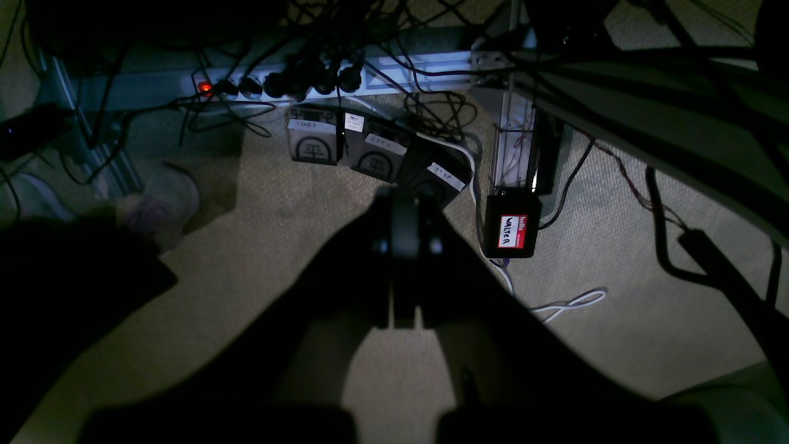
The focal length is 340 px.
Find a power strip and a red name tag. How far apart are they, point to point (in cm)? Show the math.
Power strip: pixel (384, 76), depth ~ 55.8 cm
Red name tag: pixel (513, 229), depth ~ 64.3 cm
Difference across the image ~ 35.3 cm
Depth difference = 64.3 - 55.8 = 8.5 cm
Total distance = sqrt(difference across the image**2 + depth difference**2) = sqrt(35.3**2 + 8.5**2) = 36.3 cm
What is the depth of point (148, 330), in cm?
94.6
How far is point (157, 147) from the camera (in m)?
0.69
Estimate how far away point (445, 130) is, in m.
0.64
